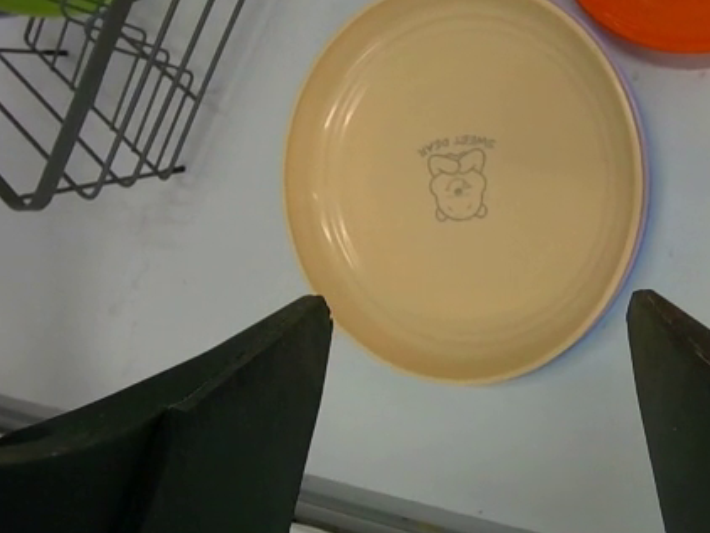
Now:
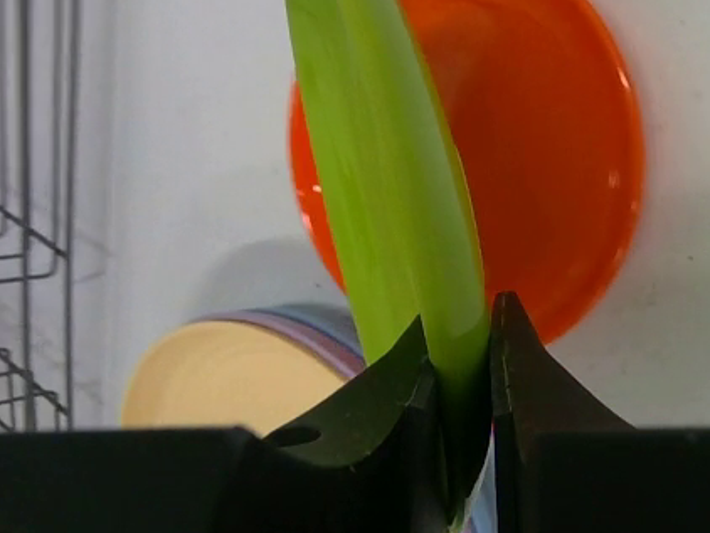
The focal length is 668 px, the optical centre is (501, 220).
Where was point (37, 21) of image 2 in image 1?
out of view
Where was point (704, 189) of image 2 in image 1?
out of view
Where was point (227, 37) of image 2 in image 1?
out of view
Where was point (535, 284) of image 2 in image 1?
out of view
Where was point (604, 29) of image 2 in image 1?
out of view
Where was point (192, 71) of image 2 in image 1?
out of view
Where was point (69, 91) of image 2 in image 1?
out of view
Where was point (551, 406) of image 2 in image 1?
on the gripper
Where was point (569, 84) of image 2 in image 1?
out of view
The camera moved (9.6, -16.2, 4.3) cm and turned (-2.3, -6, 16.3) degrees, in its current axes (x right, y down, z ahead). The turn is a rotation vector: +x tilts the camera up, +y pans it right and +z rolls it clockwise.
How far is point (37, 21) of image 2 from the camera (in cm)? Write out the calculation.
In image 1: out of view, so can't triangulate
Depth: about 37.5 cm
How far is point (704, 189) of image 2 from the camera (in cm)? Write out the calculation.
In image 1: out of view, so can't triangulate
Depth: about 20.5 cm
